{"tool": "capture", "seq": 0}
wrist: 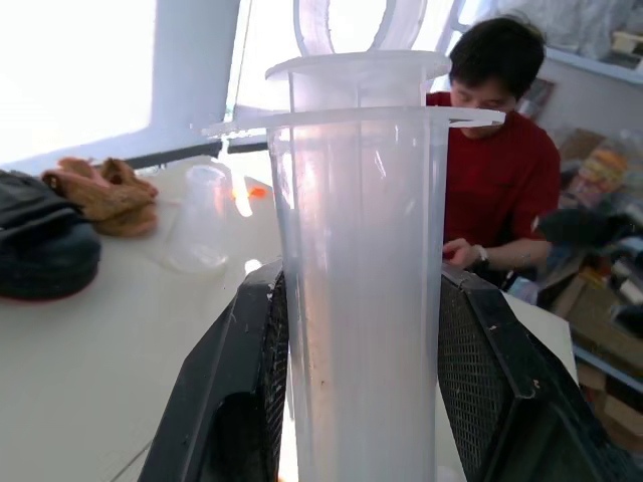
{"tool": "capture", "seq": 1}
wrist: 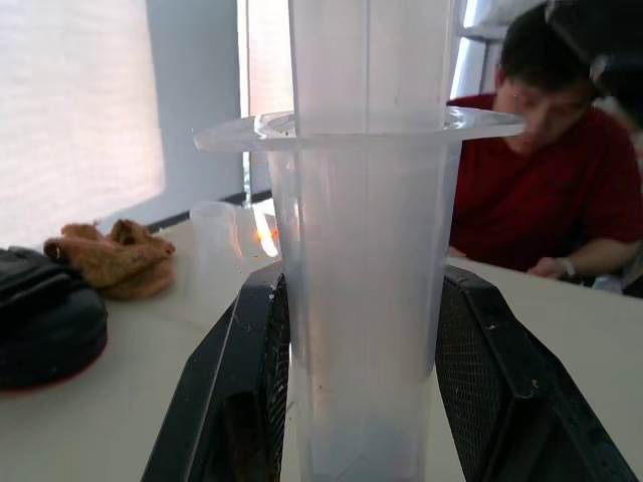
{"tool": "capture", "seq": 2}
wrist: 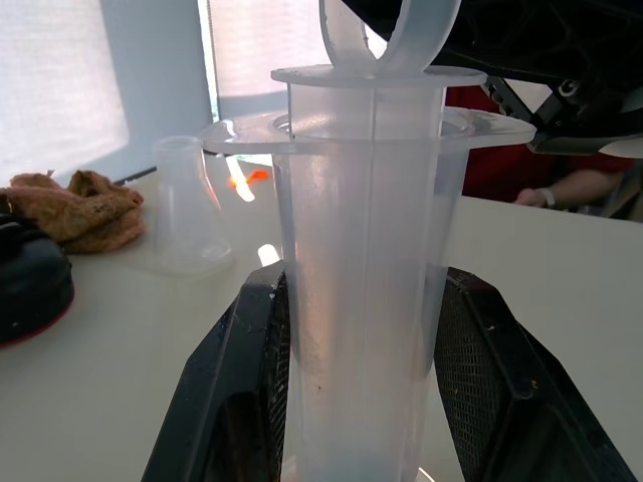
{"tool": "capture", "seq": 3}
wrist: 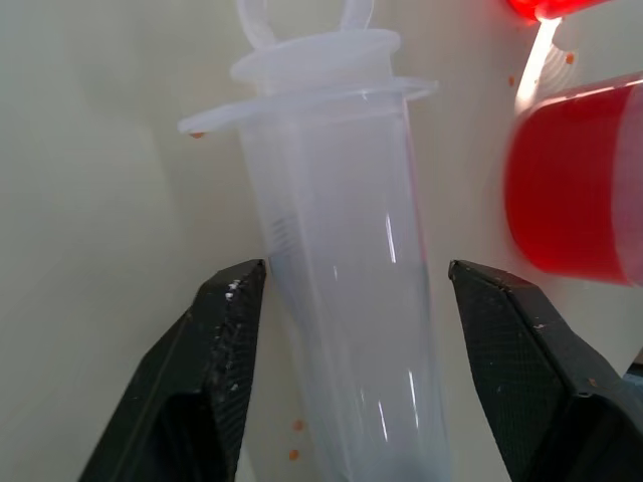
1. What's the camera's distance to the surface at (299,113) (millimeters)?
86
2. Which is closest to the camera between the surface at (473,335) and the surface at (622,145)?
surface at (473,335)
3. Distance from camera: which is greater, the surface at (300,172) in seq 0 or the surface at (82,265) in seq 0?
surface at (82,265) in seq 0
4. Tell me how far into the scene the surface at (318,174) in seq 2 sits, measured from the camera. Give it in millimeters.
72
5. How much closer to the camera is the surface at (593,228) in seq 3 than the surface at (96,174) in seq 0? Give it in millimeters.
401
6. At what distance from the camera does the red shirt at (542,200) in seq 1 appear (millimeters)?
882
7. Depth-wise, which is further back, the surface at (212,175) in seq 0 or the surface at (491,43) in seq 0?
surface at (491,43) in seq 0
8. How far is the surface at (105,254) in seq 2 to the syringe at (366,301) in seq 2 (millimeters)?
474
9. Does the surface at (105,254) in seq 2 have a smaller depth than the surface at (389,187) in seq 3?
nope
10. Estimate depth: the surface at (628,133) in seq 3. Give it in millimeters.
136
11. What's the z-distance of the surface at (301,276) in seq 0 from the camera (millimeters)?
85
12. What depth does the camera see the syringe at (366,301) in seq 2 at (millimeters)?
81
